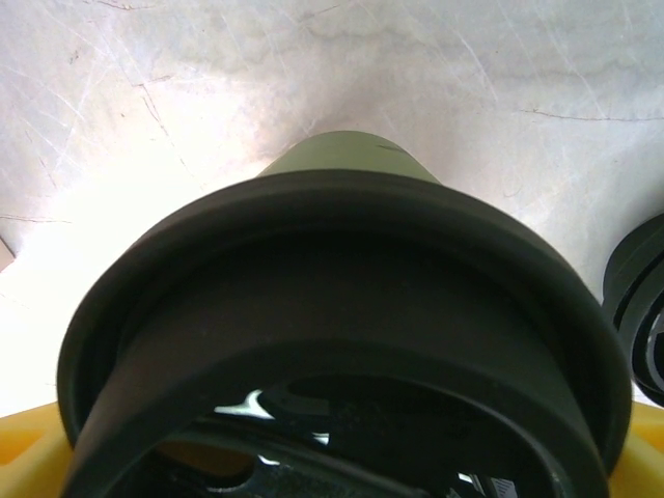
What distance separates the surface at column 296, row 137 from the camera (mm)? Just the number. 150
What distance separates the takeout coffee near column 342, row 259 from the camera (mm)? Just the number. 58
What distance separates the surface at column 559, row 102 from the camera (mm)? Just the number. 140
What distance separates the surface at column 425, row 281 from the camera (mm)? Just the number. 57
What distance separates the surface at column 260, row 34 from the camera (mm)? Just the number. 135
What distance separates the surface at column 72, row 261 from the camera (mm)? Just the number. 181
